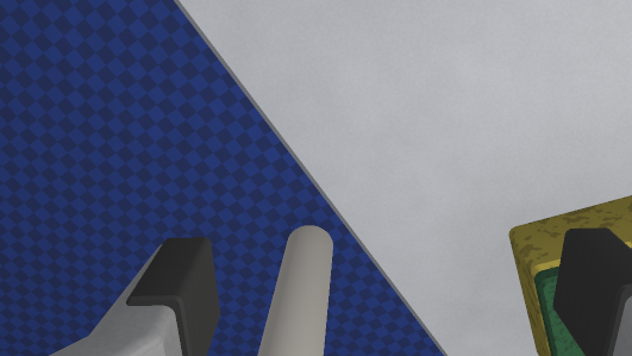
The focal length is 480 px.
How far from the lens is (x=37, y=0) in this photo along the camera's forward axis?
803mm

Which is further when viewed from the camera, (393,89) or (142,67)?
(142,67)

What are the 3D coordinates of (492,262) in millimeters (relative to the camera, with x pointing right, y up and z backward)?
(63, -30, -171)

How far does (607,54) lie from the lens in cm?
13.9

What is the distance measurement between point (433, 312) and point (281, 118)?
9.3 cm

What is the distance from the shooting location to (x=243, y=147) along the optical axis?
87.6 centimetres

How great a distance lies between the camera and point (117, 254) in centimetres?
99.0

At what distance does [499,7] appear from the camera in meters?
0.137

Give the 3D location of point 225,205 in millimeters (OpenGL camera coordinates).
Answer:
(-170, -51, -926)

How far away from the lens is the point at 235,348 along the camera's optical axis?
106.5 cm

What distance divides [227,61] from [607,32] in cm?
11.3

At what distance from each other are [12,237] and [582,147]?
1093mm

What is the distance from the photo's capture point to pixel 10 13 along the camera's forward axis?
816mm

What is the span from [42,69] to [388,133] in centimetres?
86.6

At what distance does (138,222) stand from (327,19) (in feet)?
2.931

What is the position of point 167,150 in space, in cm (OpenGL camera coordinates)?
(-26.8, 5.0, -89.1)

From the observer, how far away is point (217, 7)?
14.4 cm

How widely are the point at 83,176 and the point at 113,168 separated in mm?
62

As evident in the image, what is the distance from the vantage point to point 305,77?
15.0 centimetres
